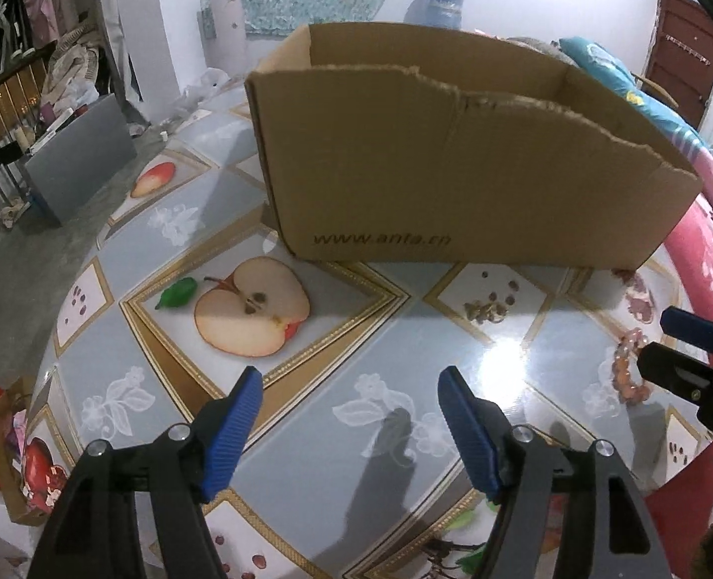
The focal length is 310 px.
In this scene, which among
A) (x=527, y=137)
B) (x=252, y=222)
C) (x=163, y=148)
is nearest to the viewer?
(x=527, y=137)

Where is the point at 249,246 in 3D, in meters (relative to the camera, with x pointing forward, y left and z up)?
(0.189, 0.069, 0.028)

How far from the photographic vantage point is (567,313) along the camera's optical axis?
0.16m

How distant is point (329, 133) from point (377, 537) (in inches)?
6.69

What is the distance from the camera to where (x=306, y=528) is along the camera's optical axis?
0.335 ft

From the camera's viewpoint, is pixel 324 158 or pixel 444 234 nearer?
pixel 324 158

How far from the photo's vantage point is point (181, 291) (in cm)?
17.0

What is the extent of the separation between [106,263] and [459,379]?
253mm

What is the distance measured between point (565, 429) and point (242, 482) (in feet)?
0.55

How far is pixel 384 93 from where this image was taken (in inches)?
3.69

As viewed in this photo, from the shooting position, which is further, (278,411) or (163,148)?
(163,148)

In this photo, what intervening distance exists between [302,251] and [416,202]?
0.230 feet

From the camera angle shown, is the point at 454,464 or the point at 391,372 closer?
the point at 454,464

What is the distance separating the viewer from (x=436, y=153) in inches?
4.55

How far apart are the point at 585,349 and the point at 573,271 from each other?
63 mm

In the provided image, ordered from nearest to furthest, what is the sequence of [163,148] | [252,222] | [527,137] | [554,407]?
[527,137] → [554,407] → [252,222] → [163,148]

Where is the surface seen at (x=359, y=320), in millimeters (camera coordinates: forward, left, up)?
(161, -1, -16)

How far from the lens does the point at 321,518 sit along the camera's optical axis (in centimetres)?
10.5

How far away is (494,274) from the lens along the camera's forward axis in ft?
0.59

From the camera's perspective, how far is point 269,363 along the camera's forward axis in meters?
0.15

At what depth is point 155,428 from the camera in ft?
0.40

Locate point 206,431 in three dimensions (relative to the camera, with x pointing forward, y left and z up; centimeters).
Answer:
(7.4, 4.3, -4.1)

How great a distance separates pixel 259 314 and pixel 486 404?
0.403ft
